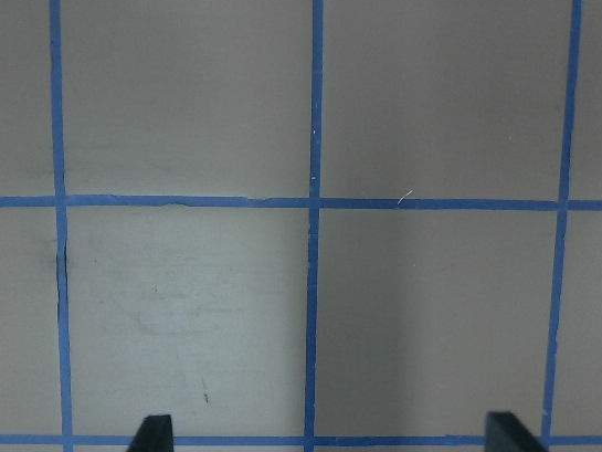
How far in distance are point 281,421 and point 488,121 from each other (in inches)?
14.02

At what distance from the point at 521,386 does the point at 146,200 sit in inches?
16.31

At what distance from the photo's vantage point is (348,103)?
486 millimetres

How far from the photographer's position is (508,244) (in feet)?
1.652

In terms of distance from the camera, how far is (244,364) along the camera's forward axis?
19.69 inches

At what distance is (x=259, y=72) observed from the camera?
0.480 metres

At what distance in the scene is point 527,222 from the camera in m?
0.503

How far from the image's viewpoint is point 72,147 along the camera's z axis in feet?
1.563

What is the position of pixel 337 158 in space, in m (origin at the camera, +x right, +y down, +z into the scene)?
(0.035, -0.064, 0.489)

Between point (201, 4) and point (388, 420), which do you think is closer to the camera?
point (201, 4)

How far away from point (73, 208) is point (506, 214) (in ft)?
1.365

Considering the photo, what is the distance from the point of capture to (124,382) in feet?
1.628

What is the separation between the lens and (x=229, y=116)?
18.95 inches

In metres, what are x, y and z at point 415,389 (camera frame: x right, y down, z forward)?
(0.115, 0.164, 0.510)

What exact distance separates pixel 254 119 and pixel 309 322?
0.202m

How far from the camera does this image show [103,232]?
484mm

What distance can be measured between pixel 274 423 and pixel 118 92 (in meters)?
0.354

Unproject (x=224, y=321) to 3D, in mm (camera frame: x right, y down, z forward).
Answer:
(-75, 93, 496)

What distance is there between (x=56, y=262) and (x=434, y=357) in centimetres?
38.0
